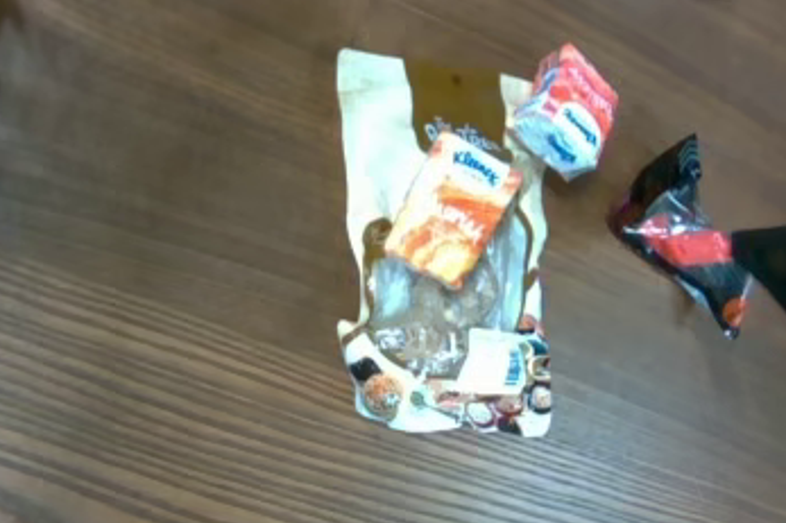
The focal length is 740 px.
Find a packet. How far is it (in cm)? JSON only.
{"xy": [447, 352], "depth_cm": 43.4}
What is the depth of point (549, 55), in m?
0.486
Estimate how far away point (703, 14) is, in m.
0.530
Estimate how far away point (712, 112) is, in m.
0.534
